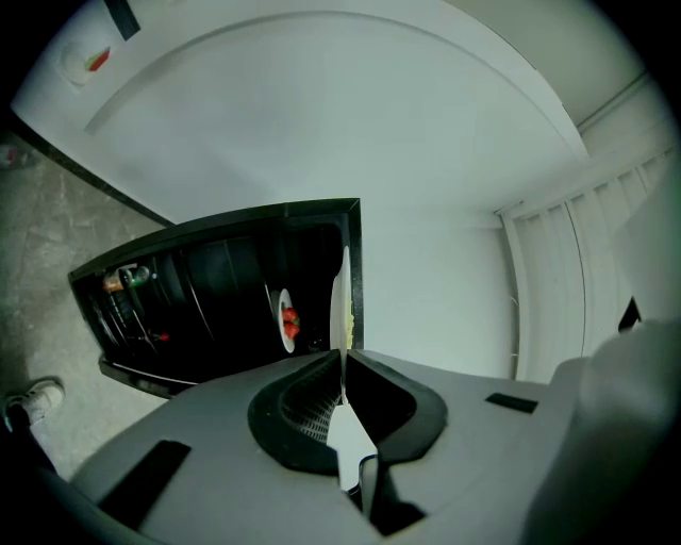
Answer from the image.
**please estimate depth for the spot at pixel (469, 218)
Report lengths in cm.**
115.1 centimetres

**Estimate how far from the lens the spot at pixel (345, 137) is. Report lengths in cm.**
47.1 centimetres

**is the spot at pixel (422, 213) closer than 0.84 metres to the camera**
Nope

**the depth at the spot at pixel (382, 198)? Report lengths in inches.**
35.1 inches

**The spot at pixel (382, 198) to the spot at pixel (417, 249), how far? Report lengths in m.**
0.464 metres

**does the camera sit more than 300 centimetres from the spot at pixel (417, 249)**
Nope

